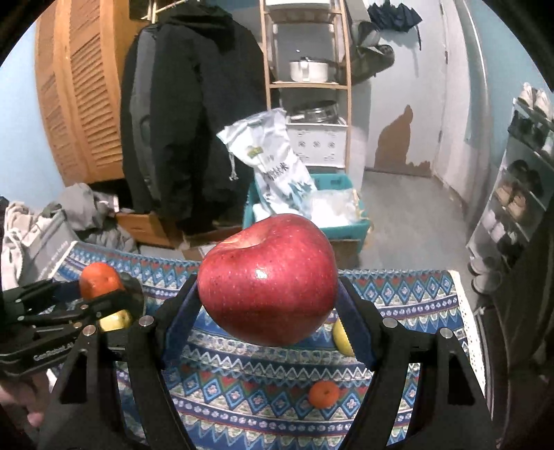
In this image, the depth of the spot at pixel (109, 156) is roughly 70.3 centimetres.
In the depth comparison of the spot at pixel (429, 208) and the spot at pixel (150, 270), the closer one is the spot at pixel (150, 270).
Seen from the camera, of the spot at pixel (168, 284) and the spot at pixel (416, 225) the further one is the spot at pixel (416, 225).
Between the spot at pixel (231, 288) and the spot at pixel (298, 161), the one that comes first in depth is the spot at pixel (231, 288).
